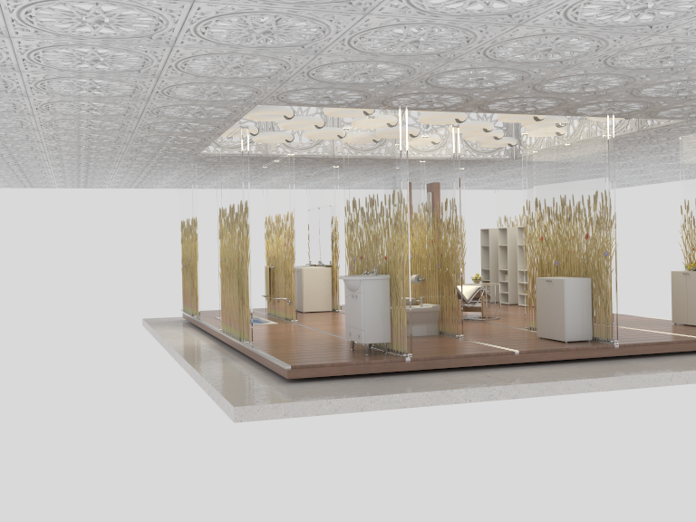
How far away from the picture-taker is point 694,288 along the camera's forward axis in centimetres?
1071

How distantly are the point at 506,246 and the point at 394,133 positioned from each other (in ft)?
26.0

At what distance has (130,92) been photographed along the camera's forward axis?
27.3ft

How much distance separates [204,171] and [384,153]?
8848 mm

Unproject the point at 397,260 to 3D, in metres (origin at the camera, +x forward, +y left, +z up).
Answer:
(8.25, -0.51, 0.00)

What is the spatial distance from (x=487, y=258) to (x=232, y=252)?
24.6 feet

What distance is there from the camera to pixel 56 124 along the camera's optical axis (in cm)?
1022

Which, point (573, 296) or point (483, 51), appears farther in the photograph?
point (573, 296)

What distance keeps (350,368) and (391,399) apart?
0.94 meters

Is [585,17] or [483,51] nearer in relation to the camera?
[585,17]

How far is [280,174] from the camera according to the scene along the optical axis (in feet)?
42.1

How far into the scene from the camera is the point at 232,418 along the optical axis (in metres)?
6.68

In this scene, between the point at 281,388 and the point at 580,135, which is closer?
the point at 281,388

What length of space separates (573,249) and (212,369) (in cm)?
445

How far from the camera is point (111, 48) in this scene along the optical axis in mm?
6510

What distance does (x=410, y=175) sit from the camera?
1101 cm

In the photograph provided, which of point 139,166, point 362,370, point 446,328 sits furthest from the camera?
point 139,166

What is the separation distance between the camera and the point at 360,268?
368 inches

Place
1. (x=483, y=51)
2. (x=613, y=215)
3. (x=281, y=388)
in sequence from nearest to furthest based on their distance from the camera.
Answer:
1. (x=483, y=51)
2. (x=281, y=388)
3. (x=613, y=215)

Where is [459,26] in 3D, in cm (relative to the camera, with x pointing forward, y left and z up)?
(613, -85, 179)

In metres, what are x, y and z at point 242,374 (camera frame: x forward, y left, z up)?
(8.34, 1.10, -1.18)

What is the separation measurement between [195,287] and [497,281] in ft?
19.8

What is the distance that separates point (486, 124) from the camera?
12768mm
